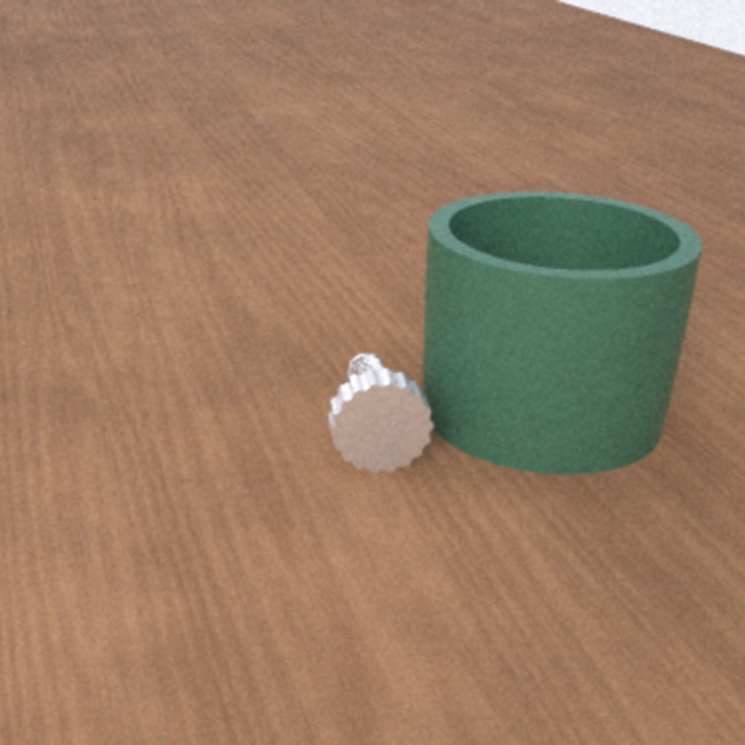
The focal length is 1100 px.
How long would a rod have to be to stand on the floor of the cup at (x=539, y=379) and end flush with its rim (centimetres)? 5
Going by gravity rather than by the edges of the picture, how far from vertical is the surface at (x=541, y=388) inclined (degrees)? 2
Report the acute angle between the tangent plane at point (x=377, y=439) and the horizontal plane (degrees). 90
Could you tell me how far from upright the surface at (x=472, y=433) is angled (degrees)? 3
